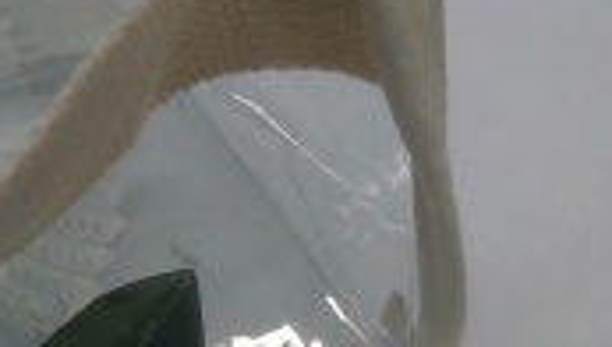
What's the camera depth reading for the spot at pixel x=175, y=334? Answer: I'd say 8.9 centimeters.
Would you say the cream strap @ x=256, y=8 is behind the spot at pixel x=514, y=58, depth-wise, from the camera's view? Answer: No
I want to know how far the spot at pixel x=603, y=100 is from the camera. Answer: It's 34.8 centimeters away.
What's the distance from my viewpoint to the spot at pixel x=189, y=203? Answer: It's roughly 27.6 centimeters from the lens.
